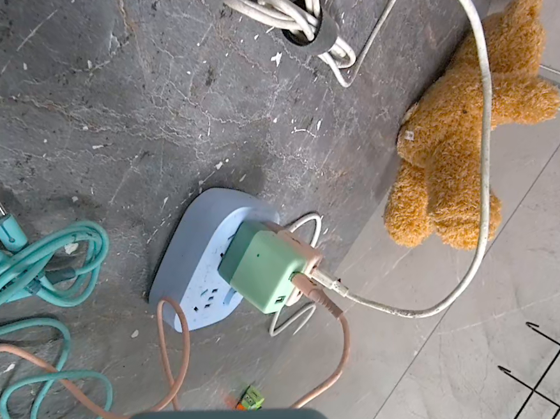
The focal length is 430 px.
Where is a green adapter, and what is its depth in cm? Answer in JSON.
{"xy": [258, 266], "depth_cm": 27.3}
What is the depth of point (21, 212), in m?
0.185
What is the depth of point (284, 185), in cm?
38.3
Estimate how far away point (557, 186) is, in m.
0.686
